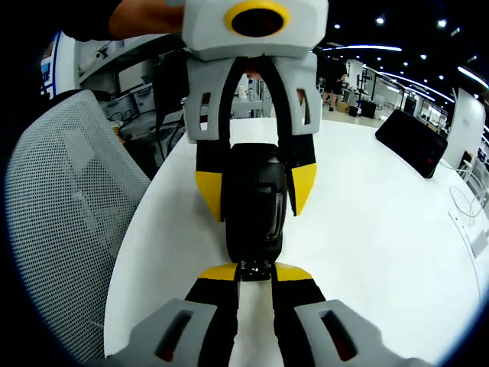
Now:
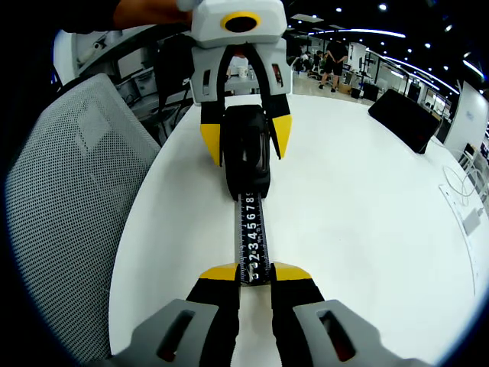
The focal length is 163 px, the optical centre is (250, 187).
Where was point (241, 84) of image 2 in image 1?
[239, 105]
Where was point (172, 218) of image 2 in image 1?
[163, 276]
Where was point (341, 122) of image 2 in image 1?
[350, 150]
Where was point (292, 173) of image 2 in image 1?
[303, 221]
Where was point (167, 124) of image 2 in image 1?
[164, 144]
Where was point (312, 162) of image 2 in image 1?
[325, 205]
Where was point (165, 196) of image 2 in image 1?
[154, 246]
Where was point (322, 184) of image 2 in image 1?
[337, 234]
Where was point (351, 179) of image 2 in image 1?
[367, 223]
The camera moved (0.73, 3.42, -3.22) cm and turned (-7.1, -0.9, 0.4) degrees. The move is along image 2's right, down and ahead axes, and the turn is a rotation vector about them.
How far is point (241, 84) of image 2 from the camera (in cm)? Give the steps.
Match in image 1: (239, 105)
Lens distortion: too large to triangulate
Estimated depth ≈ 83.6 cm
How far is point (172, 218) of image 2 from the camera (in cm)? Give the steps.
Match in image 1: (163, 276)
Lens distortion: too large to triangulate
Estimated depth ≈ 16.2 cm
